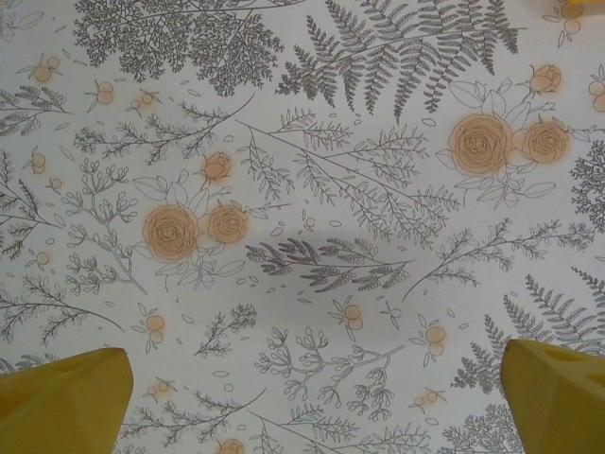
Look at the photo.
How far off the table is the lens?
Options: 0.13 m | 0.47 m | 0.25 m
0.25 m
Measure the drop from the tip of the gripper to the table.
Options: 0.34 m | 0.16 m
0.16 m
